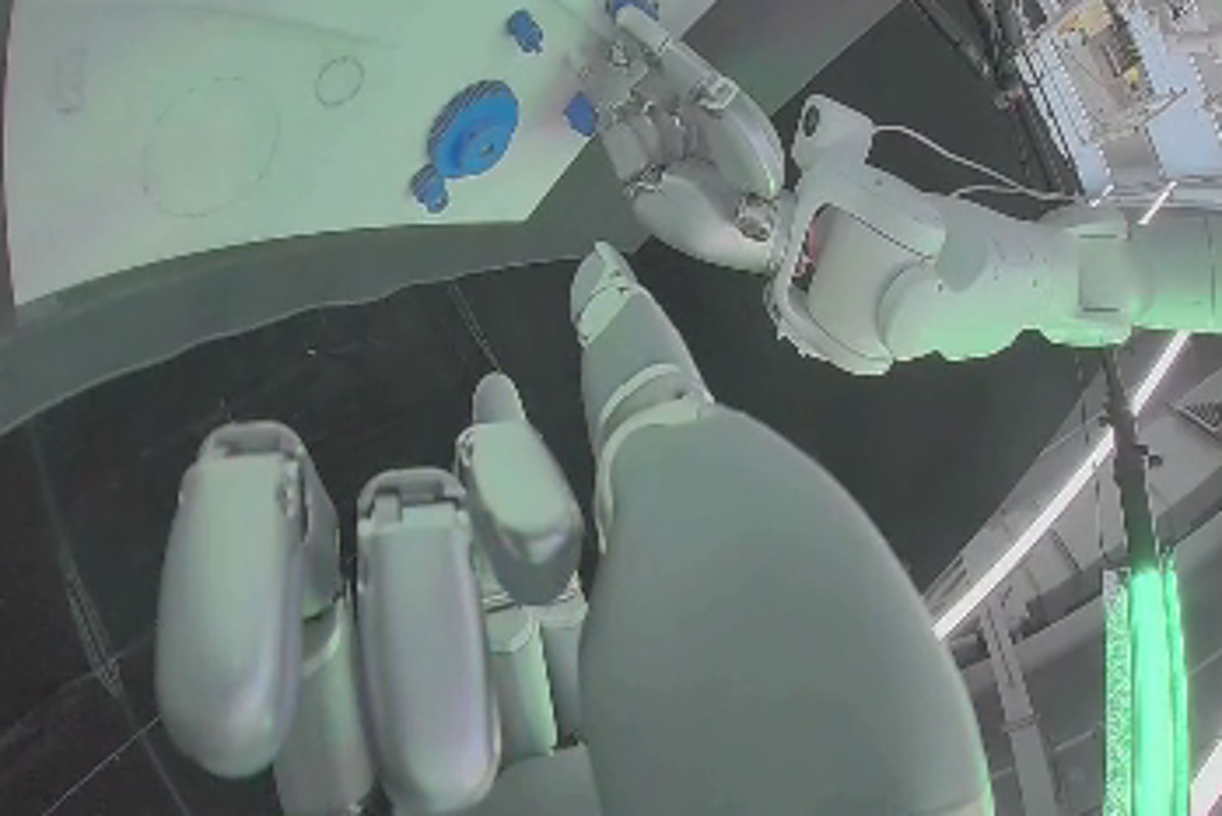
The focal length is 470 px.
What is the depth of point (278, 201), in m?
0.19
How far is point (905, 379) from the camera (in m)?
1.09
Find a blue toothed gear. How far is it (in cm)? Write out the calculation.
Pixel: (477, 127)
Opposite edges: (438, 167), (512, 93)
Apparent size = √((512 - 438)² + (167 - 93)²) = 105 px
Actual size ≈ 5.8 cm
Depth = focal length × actual size / apparent size = 470 × 5.8 / 105 = 26.0 cm
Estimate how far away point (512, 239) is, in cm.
45.7
